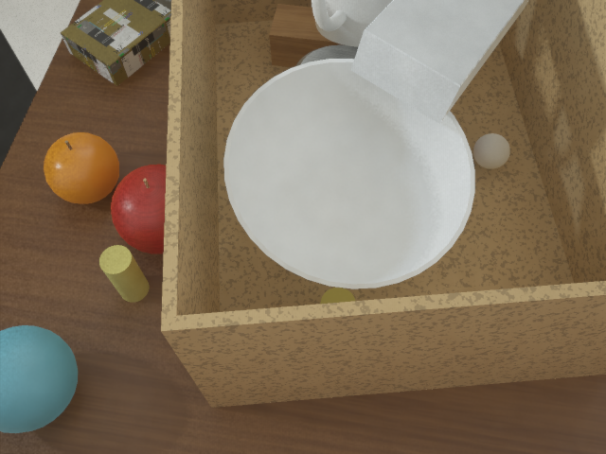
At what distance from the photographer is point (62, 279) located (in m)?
0.52

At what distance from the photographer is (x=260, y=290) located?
504 millimetres

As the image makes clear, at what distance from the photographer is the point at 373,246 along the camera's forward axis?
16.48 inches

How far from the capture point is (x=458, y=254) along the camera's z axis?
516mm

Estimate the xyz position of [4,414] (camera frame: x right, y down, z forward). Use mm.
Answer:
(-194, 122, 406)

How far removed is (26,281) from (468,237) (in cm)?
36.8

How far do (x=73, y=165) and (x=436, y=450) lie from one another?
1.167 feet

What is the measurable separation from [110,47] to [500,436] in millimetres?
484

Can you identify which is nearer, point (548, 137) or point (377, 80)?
point (377, 80)

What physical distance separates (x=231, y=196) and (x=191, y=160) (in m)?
0.04

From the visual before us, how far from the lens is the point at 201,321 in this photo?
1.037 ft

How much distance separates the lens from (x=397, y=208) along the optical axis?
0.43m

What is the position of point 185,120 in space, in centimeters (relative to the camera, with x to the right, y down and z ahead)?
(-7.5, -6.8, 39.6)

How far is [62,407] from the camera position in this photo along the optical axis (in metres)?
0.43

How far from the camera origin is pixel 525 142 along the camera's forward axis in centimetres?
56.9

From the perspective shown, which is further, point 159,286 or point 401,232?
point 159,286

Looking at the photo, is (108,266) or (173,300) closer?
(173,300)
